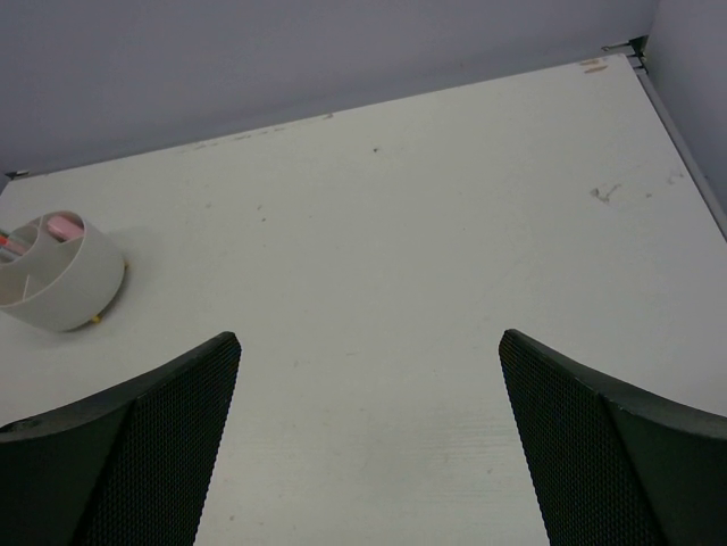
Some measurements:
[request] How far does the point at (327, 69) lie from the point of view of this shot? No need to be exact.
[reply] 702mm.
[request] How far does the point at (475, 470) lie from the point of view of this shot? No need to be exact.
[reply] 398mm.
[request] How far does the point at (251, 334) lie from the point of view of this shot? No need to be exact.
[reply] 533mm.
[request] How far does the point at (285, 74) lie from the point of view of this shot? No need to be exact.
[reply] 707mm.
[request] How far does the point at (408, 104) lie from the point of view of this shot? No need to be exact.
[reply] 691mm.
